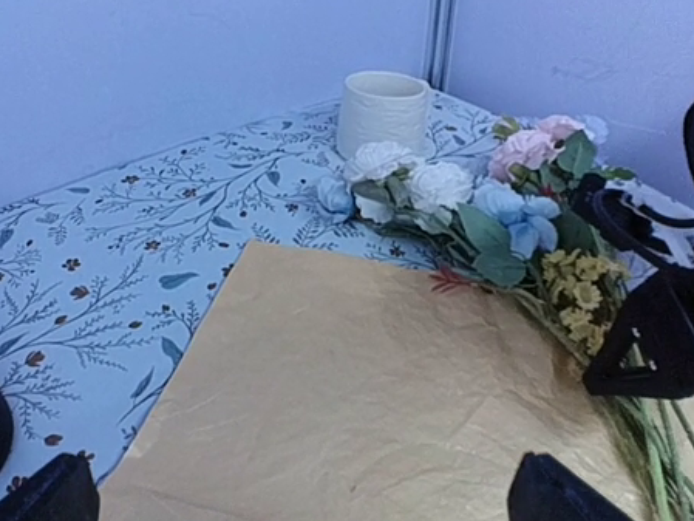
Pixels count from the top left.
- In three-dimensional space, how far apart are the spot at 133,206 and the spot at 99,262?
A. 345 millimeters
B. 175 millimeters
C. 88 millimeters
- C
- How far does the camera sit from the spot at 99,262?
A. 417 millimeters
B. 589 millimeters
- A
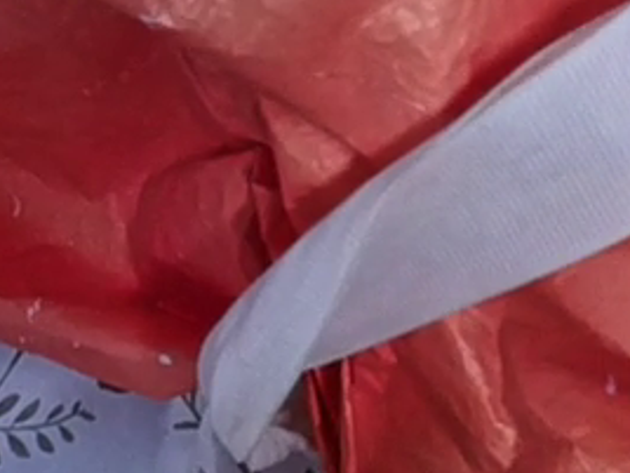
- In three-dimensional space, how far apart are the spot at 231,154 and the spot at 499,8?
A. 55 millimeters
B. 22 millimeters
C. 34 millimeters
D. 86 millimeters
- A
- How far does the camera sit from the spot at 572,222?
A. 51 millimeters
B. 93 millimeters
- B
